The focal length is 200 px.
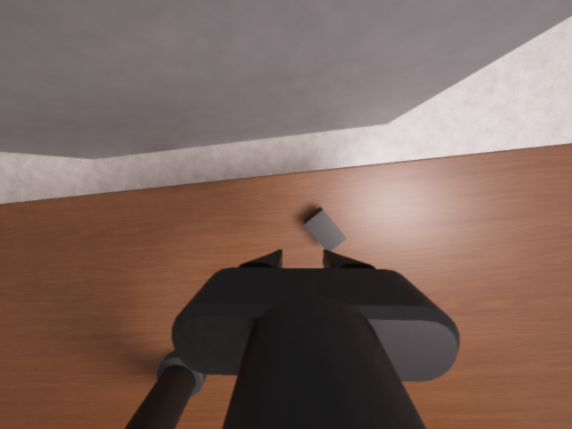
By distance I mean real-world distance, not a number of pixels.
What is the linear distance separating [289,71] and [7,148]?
45.93 inches

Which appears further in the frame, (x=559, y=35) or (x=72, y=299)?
(x=559, y=35)

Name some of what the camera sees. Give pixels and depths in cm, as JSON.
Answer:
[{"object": "block", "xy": [323, 230], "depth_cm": 28.9}]

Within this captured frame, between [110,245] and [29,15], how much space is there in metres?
0.314

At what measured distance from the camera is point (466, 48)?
0.419 metres

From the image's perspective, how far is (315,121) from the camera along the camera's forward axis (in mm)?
865

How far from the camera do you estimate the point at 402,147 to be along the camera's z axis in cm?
109.6

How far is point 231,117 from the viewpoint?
701 mm

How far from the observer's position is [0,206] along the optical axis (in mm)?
348

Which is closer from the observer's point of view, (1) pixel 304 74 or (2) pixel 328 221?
(2) pixel 328 221

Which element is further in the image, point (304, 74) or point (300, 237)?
point (304, 74)

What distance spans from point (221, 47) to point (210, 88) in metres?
0.158

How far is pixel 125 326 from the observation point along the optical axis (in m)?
0.379

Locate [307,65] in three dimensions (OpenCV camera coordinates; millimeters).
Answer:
(44, -311, 420)

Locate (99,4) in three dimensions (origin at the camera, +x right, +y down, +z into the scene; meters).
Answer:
(-0.221, -0.250, 0.238)

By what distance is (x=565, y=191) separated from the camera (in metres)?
0.291

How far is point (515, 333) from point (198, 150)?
1.341 m

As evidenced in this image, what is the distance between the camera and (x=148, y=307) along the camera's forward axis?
0.369 meters
